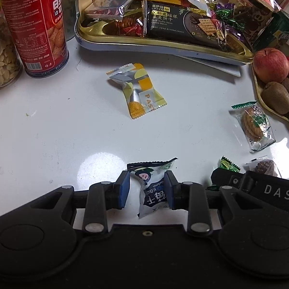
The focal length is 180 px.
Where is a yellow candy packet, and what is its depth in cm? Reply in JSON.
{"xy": [138, 90], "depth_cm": 22.2}
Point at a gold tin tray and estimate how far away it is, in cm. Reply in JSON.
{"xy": [161, 45], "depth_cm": 22.1}
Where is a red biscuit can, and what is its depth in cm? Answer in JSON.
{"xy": [35, 24], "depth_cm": 14.2}
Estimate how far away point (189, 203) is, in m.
0.080
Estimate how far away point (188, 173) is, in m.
0.210
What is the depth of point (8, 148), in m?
0.174
